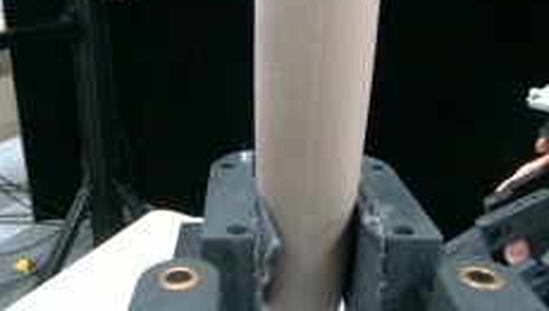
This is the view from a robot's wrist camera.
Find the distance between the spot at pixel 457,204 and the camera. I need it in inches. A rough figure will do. 49 in
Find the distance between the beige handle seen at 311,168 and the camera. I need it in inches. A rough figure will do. 3 in
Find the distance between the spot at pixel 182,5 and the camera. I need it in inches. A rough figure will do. 54 in
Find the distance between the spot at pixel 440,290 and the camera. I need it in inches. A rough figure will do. 3 in
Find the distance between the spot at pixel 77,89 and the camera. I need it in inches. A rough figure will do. 58 in
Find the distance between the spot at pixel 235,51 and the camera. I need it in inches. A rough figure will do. 53 in
